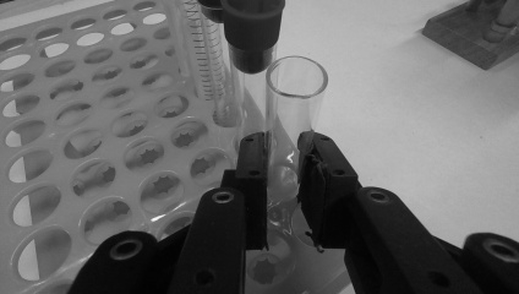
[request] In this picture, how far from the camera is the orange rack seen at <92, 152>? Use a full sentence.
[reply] The camera is separated from the orange rack seen at <92, 152> by 5.1 in.
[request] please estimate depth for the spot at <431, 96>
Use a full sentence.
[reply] From the viewpoint of this photo, the spot at <431, 96> is 8.2 in away.
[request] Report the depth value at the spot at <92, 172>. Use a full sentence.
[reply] From the viewpoint of this photo, the spot at <92, 172> is 4.7 in away.
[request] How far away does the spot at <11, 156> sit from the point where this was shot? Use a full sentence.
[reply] In camera coordinates, the spot at <11, 156> has a depth of 4.8 in.
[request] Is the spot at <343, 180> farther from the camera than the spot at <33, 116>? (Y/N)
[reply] N
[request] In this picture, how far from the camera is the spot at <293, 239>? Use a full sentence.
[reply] The z-distance from the camera to the spot at <293, 239> is 3.5 in.
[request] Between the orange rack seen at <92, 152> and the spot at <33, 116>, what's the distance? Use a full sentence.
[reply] The segment joining the orange rack seen at <92, 152> and the spot at <33, 116> has a length of 1.6 in.
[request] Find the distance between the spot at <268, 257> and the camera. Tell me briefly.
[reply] The depth at the spot at <268, 257> is 3.4 in.
